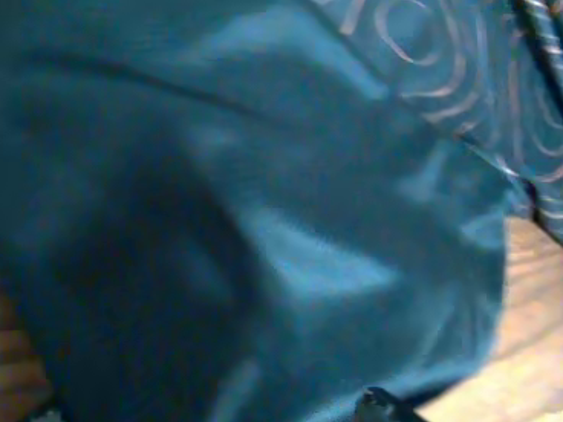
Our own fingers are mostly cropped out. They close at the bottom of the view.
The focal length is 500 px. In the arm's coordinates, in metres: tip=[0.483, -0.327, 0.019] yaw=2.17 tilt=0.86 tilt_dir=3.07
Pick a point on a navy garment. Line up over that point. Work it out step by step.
Navy garment: pixel (253, 138)
Spot straight below the gripper: (181, 406)
Gap right in the picture ≈ 0.021 m
Gap up in the picture ≈ 0.067 m
Picture right, in the arm's axes = (cos(yaw), sin(yaw)) = (cos(2.17), sin(2.17)) = (-0.564, 0.826)
Picture up, in the arm's axes = (-sin(yaw), cos(yaw)) = (-0.826, -0.564)
Move = gap right × picture right + gap up × picture up = 0.021 × (-0.564, 0.826) + 0.067 × (-0.826, -0.564) = (-0.067, -0.020) m
New position = tip + move = (0.483, -0.327) + (-0.067, -0.020) = (0.416, -0.347) m
Length of the move = √((-0.067)² + (-0.020)²) = 0.070 m
Lined up already (within 0.02 m)? 0.070 ≥ 0.02, so no
